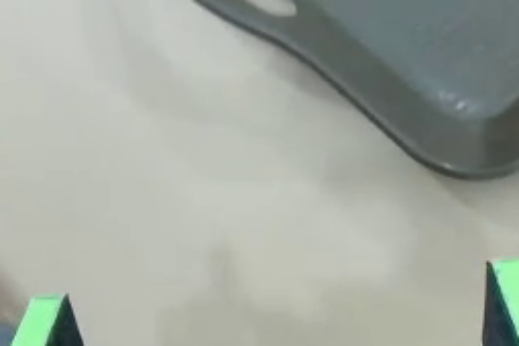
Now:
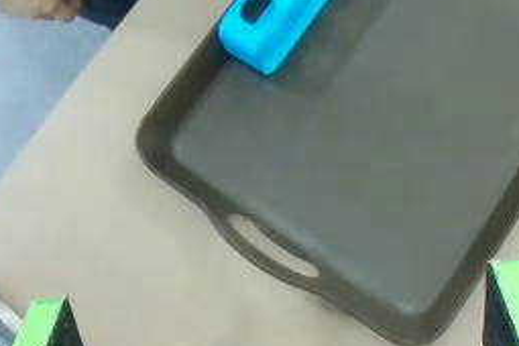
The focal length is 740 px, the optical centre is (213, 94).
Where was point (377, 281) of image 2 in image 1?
[413, 43]
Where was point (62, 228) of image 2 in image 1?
out of view
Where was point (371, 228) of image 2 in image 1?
out of view
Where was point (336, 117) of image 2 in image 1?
out of view
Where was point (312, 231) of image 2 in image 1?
out of view
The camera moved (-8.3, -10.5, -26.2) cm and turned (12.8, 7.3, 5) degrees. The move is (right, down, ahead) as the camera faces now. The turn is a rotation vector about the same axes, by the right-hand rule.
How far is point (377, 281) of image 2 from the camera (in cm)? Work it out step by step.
Match in image 1: (413, 43)
Lens distortion: too large to triangulate
Depth by eye ≈ 53.7 cm
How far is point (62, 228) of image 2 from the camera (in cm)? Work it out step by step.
Match in image 1: out of view, so can't triangulate
Depth by eye ≈ 60.9 cm
